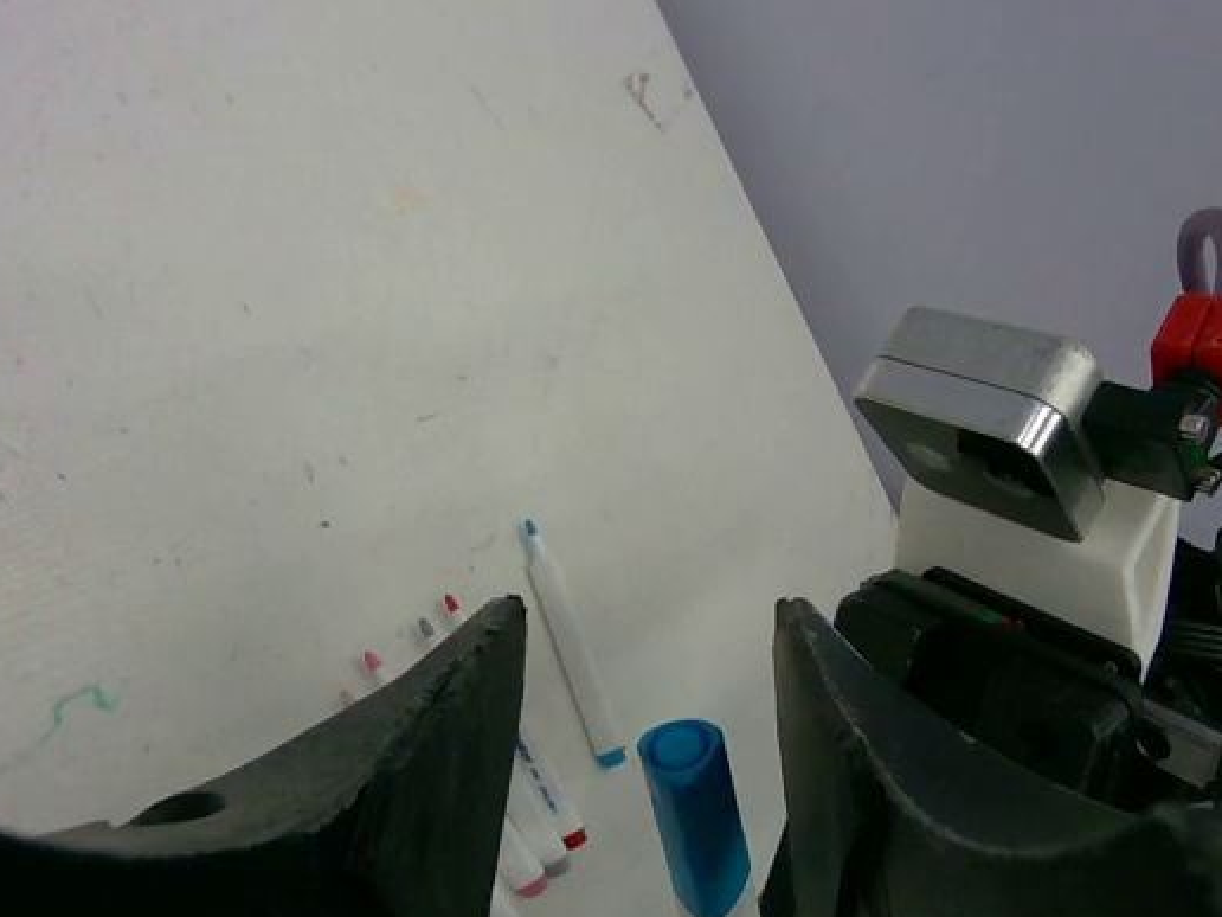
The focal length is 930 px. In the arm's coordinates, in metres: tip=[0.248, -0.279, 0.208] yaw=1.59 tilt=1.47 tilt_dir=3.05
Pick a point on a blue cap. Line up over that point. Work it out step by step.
Blue cap: at (685, 761)
Spot straight below the gripper: (145, 801)
Offset right in the image ~ -0.003 m
Offset up in the image ~ -0.026 m, after correcting for the viewing angle (in raw pixels, the point is above the landing spot)
Image right, in the arm's axes = (cos(yaw), sin(yaw)) = (cos(1.59), sin(1.59)) = (-0.019, 1.000)
Image up, in the arm's axes = (-sin(yaw), cos(yaw)) = (-1.000, -0.019)
Move = offset right * image right + offset up * image up = -0.003 * (-0.019, 1.000) + (-0.026) * (-1.000, -0.019) = (0.026, -0.003) m
Goal = tip + move = (0.248, -0.279) + (0.026, -0.003) = (0.274, -0.282) m
Length of the move = sqrt(0.026**2 + (-0.003)**2) = 0.026 m
Lined up before moving (within 0.02 m)? 0.026 >= 0.02, so no
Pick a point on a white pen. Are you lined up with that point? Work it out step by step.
White pen: at (548, 581)
Spot straight below the gripper: (145, 801)
Offset right in the image ~ 0.131 m
Offset up in the image ~ 0.115 m
Image right, in the arm's axes = (cos(yaw), sin(yaw)) = (cos(1.59), sin(1.59)) = (-0.019, 1.000)
Image up, in the arm's axes = (-sin(yaw), cos(yaw)) = (-1.000, -0.019)
Move = offset right * image right + offset up * image up = 0.131 * (-0.019, 1.000) + 0.115 * (-1.000, -0.019) = (-0.117, 0.129) m
Goal = tip + move = (0.248, -0.279) + (-0.117, 0.129) = (0.131, -0.150) m
Length of the move = sqrt((-0.117)**2 + 0.129**2) = 0.174 m
Lined up (within 0.02 m)? 0.174 >= 0.02, so no
